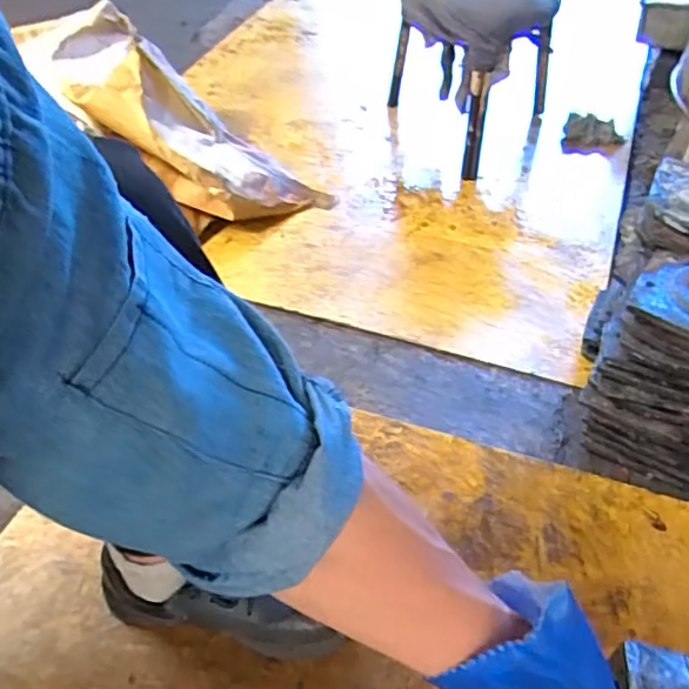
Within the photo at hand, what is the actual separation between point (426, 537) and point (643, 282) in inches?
18.04

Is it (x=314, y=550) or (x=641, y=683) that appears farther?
(x=641, y=683)

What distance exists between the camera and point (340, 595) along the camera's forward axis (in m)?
0.385

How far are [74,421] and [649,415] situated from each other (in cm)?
69.2

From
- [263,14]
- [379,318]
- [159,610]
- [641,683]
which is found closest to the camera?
[641,683]

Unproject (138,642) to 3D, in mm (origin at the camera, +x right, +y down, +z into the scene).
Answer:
(-215, 317, 701)

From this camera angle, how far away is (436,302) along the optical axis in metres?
1.073

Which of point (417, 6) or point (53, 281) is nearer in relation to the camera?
point (53, 281)

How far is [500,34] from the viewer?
1080mm

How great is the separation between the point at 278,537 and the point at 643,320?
52.9cm

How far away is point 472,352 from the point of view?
3.245 ft

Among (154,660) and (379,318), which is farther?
(379,318)

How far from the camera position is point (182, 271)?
0.320 metres

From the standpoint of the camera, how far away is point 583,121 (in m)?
1.330

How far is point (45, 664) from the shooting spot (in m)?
0.686

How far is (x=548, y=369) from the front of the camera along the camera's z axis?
3.160 ft

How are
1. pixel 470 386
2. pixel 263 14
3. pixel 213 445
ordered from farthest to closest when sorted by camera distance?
1. pixel 263 14
2. pixel 470 386
3. pixel 213 445

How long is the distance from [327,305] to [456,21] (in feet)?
1.697

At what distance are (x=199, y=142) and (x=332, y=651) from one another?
2.778ft

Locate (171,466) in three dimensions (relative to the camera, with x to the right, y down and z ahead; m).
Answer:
(-0.073, 0.053, 0.289)

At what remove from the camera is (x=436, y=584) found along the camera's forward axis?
1.307ft

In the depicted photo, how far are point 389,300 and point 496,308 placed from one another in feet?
0.573

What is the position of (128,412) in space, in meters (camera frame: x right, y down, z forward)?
(-0.084, 0.028, 0.273)
